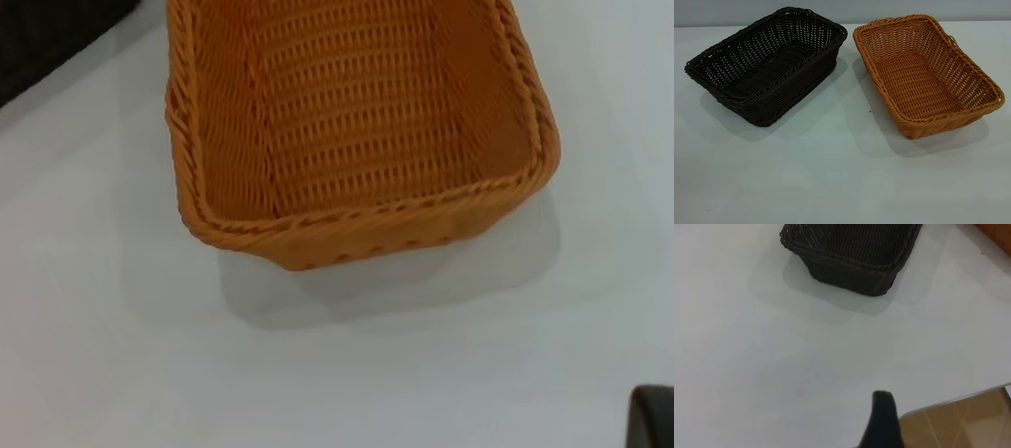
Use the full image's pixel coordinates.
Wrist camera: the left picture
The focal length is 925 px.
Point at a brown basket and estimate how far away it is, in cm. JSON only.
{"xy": [350, 53], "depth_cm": 62.8}
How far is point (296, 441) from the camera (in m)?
0.490
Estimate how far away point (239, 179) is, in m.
0.532
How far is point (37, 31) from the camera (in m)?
0.607
